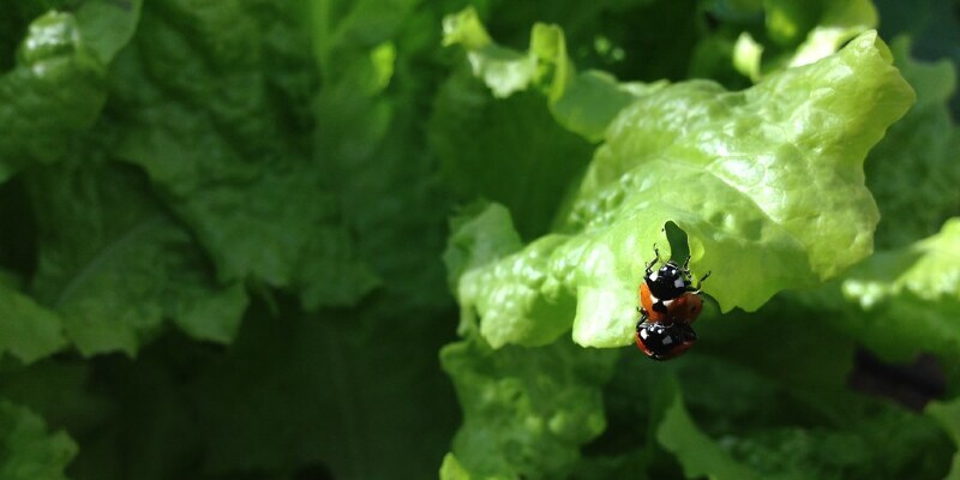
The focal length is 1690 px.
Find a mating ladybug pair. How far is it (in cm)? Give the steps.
Pixel: (667, 310)
Endpoints: (663, 359), (672, 261)
Span in the image = √((672 - 663)² + (359 - 261)²) = 98 px
Real span ≈ 1.0 cm
Depth = focal length · real span / span in the image = 1690 · 1.0 / 98 = 17.2 cm
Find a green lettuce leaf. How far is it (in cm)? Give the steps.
Pixel: (714, 191)
Endpoints: (484, 317), (912, 94)
Span in the image = √((912 - 484)² + (317 - 94)²) = 483 px
Real span ≈ 4.9 cm
Depth = focal length · real span / span in the image = 1690 · 4.9 / 483 = 17.1 cm
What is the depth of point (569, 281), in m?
0.179
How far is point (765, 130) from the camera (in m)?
0.178
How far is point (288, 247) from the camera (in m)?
0.220
